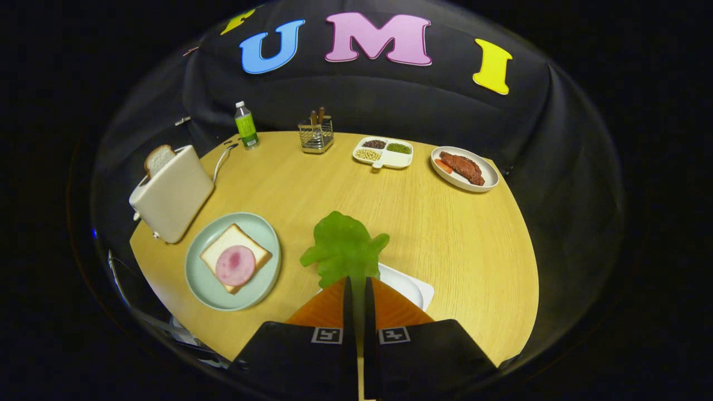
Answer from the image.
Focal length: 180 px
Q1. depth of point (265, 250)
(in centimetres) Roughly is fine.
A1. The camera is 25 cm from point (265, 250).

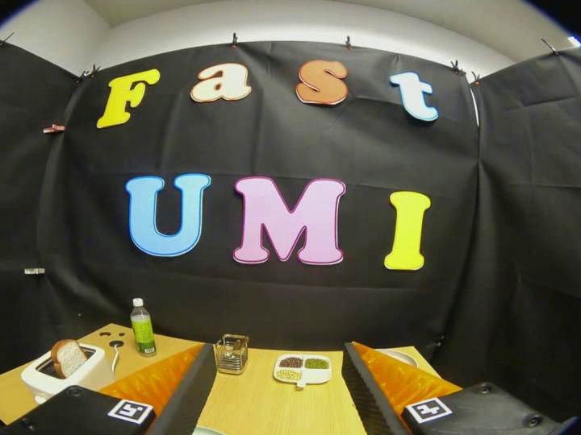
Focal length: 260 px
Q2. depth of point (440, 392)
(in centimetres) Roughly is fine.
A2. The camera is 7 cm from point (440, 392).

